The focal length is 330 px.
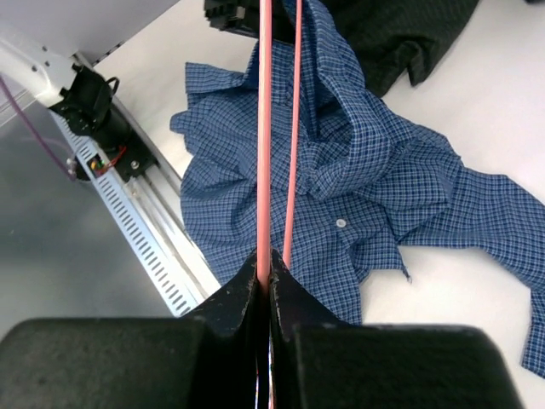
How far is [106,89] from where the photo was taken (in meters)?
0.53

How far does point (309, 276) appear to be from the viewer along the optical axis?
1.365 feet

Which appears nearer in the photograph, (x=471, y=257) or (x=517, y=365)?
(x=517, y=365)

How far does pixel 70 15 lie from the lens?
2.329ft

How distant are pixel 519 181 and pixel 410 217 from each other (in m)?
0.17

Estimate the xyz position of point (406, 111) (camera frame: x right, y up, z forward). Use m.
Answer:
(0.210, 0.150, 0.518)

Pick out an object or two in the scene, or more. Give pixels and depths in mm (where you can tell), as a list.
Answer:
- hanger (265, 128)
- shirt (365, 195): 424 mm

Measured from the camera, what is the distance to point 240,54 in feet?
2.11

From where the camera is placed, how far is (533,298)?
389 millimetres

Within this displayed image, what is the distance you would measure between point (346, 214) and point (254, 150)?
0.527ft

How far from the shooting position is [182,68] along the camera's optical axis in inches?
26.09

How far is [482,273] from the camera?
1.353 ft

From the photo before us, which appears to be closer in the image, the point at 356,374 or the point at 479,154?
the point at 356,374

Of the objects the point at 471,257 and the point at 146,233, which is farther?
the point at 146,233

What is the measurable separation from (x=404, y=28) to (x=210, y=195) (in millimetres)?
399

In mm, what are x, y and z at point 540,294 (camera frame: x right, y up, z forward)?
(314, -102, 386)

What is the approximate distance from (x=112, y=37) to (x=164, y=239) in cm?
56.8

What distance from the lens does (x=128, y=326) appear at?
0.111 ft
